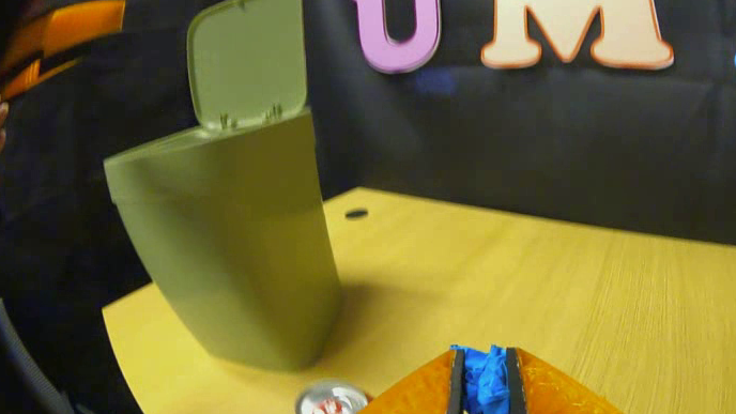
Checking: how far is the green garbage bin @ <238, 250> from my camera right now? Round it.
11 inches
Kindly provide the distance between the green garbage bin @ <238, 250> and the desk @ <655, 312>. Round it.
18 inches
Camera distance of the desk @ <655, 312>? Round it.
12 inches
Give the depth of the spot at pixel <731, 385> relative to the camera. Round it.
6 inches
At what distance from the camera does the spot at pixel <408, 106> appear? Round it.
30 inches
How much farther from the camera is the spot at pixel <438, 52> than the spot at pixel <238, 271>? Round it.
15 inches
